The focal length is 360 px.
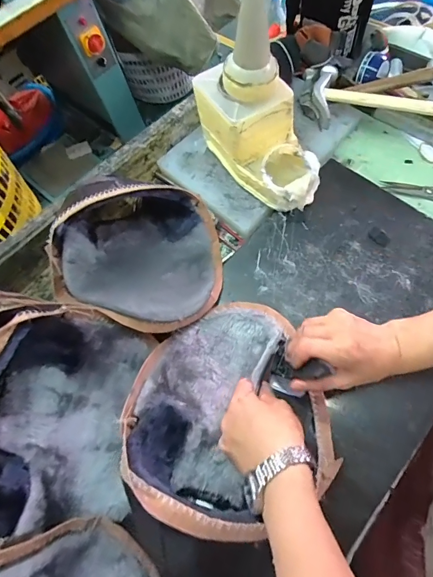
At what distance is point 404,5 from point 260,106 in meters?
0.839

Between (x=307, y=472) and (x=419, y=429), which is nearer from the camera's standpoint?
(x=307, y=472)

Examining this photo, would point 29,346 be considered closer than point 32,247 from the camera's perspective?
Yes

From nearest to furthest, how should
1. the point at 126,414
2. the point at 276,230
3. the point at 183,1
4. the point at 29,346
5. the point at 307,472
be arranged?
the point at 307,472 → the point at 126,414 → the point at 29,346 → the point at 276,230 → the point at 183,1

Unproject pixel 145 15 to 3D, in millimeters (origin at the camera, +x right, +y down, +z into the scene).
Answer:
(-250, -955, 1160)

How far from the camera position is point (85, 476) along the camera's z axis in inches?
16.17

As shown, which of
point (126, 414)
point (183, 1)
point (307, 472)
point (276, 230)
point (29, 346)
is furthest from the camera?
point (183, 1)

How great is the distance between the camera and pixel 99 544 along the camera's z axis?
38.9 cm

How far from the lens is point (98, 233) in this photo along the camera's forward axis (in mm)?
519

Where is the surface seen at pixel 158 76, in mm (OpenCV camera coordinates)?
(-252, -914, 1459)

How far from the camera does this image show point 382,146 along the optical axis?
0.565 meters

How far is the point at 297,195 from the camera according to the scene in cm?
48.1

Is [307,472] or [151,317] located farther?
[151,317]

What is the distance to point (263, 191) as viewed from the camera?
50.4 centimetres

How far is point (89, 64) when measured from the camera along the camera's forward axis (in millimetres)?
1104

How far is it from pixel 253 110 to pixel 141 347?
1.080 ft

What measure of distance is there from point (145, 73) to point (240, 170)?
1.237 meters

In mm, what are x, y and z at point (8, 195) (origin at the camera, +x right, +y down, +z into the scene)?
(-397, -182, 704)

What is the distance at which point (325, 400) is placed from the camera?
0.430m

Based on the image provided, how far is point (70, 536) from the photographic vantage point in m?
0.373

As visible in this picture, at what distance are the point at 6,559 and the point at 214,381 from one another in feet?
0.719

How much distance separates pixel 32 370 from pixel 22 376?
1.0cm

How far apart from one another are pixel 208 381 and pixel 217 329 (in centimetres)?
6.2
